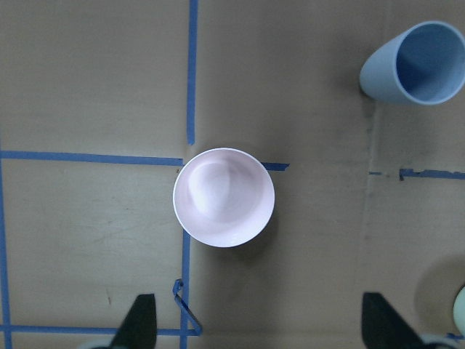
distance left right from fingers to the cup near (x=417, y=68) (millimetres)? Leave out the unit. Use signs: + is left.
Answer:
-200
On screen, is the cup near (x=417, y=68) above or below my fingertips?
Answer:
above
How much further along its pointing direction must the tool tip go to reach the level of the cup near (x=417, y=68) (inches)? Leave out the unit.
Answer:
9.6
